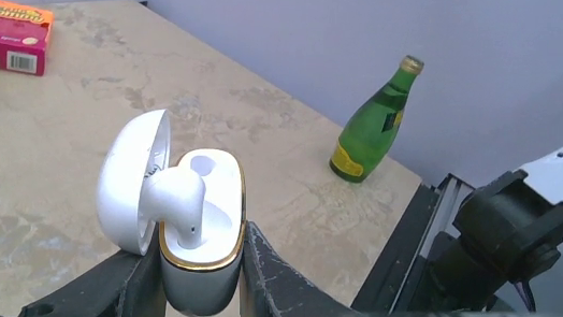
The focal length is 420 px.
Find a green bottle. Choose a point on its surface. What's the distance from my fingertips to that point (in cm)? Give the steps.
Where the fingertips would meet: pixel (203, 232), depth ~ 14.8 cm
Green bottle: pixel (373, 123), depth ~ 56.0 cm
Ahead = object depth - fingertip depth = 56.0 - 14.8 = 41.2 cm
Right of the fingertips ~ 20.4 cm
Down from the fingertips ~ -7.9 cm
Straight-line distance = sqrt(ahead**2 + right**2 + down**2) = sqrt(41.2**2 + 20.4**2 + (-7.9)**2) = 46.6 cm
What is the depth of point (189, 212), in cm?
10.2
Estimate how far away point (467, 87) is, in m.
0.654
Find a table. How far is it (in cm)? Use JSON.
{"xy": [38, 171], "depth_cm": 43.2}
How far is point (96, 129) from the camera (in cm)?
51.7
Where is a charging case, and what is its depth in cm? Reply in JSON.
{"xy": [202, 273], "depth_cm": 10.2}
